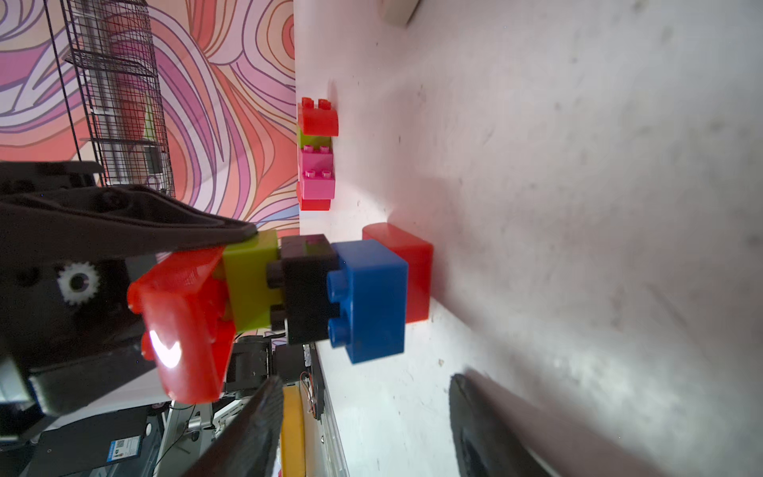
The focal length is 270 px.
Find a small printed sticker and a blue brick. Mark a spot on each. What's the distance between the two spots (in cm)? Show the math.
Small printed sticker: at (123, 448), depth ≈ 74.3 cm
Blue brick: at (369, 280), depth ≈ 8.6 cm
Gap in the image plane ≈ 86.9 cm
Depth gap = 74.3 - 8.6 = 65.7 cm
Total distance = sqrt(gap in the image plane^2 + depth gap^2) = sqrt(86.9^2 + 65.7^2) = 108.9 cm
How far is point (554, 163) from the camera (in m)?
0.059
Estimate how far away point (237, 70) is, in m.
0.617
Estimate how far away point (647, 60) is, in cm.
4.4
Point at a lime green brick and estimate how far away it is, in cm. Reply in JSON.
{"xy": [247, 255], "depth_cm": 10.1}
